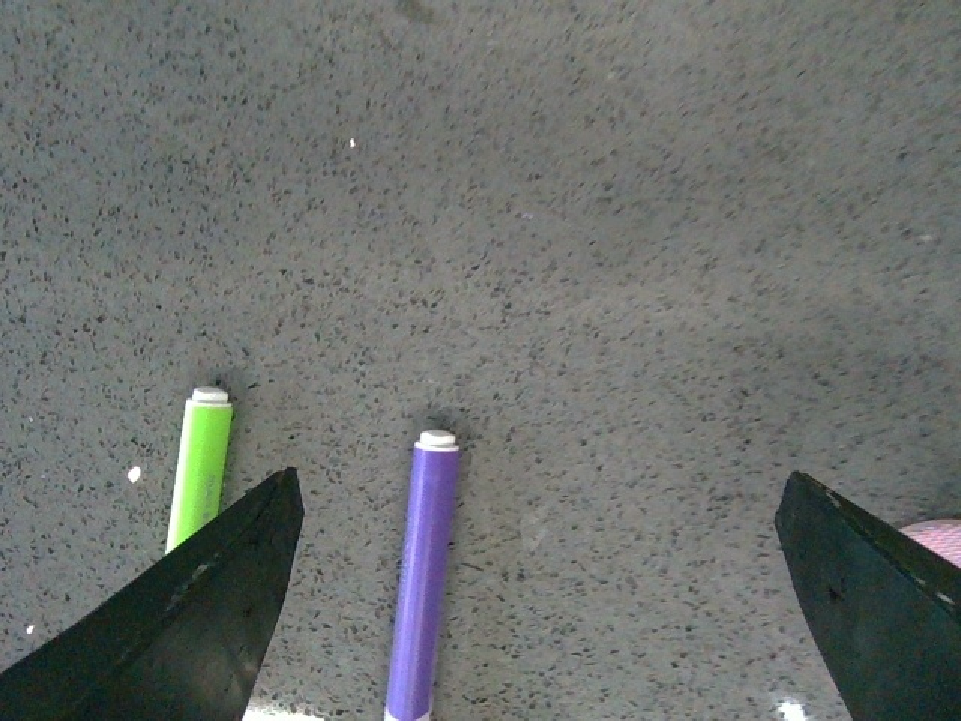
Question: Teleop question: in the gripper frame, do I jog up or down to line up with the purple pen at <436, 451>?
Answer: down

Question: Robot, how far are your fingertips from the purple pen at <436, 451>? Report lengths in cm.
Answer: 10.0 cm

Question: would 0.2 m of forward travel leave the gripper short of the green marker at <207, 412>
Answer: no

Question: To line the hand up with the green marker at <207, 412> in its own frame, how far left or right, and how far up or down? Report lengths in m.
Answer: 0.102 m left and 0.046 m down

